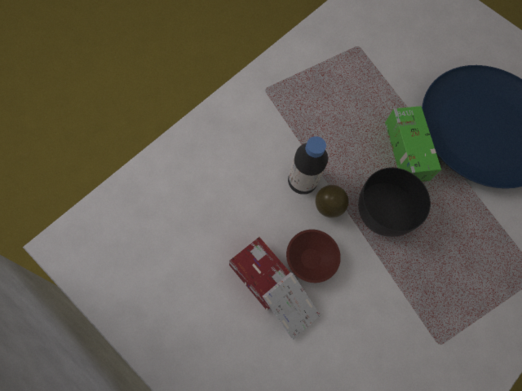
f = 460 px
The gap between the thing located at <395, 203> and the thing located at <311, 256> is 64 mm.
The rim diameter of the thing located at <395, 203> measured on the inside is 112 mm.
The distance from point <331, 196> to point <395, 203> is 135 mm.
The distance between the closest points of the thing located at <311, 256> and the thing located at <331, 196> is 28 mm.
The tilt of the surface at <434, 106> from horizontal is 20°.
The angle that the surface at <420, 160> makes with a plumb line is 90°.
